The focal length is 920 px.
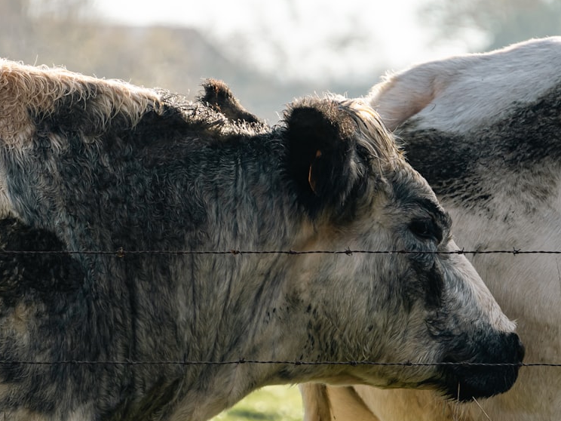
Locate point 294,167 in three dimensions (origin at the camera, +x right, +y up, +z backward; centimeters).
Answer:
(6, 18, -377)

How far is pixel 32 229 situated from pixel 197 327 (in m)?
0.78

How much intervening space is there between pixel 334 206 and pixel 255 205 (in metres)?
0.33

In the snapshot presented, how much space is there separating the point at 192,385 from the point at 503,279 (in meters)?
1.53

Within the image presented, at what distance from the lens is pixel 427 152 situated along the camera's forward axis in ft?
14.9

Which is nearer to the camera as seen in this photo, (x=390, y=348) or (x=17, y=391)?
(x=17, y=391)

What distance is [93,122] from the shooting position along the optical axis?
3.70 meters

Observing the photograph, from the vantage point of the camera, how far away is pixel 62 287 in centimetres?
337

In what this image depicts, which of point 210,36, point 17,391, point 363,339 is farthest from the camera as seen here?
point 210,36

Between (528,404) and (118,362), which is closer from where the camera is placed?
(118,362)

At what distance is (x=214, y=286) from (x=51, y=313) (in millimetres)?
693

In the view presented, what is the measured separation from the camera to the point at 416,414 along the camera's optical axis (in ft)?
14.5

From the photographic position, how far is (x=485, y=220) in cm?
432

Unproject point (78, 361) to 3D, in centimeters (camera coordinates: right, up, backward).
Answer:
(-73, -55, -336)

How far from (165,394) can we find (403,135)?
181 centimetres

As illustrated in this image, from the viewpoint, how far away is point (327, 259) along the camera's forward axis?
3822mm

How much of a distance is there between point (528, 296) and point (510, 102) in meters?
1.01

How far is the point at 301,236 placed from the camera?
3823 mm

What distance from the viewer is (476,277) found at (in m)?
4.00

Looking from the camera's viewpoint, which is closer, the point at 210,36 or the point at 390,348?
the point at 390,348

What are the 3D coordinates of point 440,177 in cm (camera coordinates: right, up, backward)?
(78, 16, -447)

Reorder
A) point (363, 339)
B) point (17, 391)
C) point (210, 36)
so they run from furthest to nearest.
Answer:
1. point (210, 36)
2. point (363, 339)
3. point (17, 391)

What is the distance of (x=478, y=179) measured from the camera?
4398 mm
